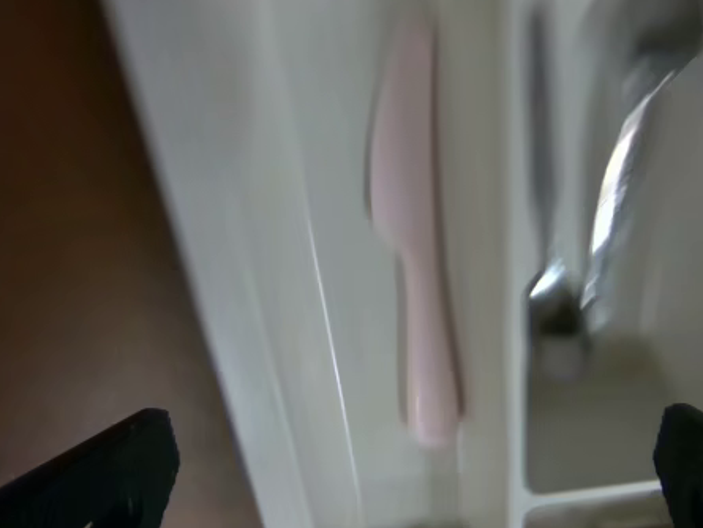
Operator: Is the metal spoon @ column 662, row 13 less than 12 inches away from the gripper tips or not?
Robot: yes
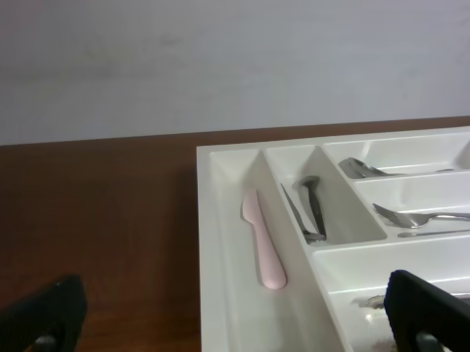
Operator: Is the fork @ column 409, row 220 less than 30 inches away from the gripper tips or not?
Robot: yes
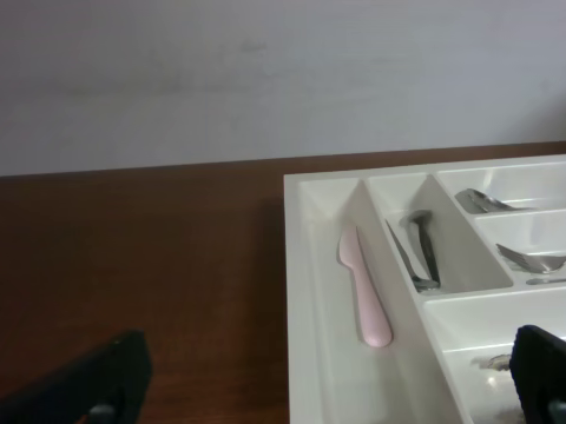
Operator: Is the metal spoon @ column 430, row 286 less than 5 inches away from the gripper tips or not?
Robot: no
